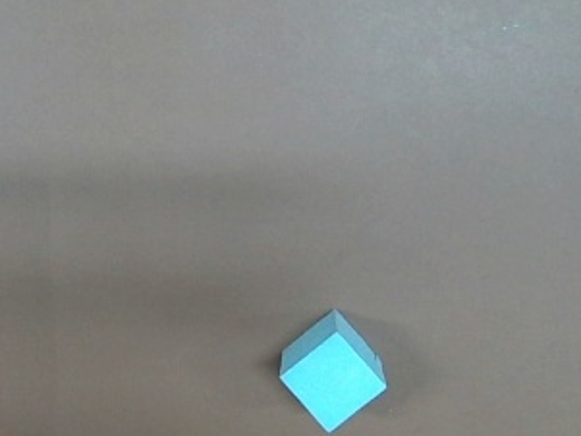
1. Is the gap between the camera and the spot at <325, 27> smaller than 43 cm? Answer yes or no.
no
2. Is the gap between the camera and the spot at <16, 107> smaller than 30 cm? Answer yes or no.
no
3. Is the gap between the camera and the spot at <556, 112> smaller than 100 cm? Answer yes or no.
yes
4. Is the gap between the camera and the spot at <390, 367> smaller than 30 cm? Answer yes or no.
no
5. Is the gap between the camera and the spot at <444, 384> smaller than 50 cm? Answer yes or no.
no
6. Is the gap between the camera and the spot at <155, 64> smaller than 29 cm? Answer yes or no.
no
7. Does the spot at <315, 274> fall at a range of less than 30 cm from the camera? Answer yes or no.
no
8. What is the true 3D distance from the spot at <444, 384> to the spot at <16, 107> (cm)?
42.6 cm
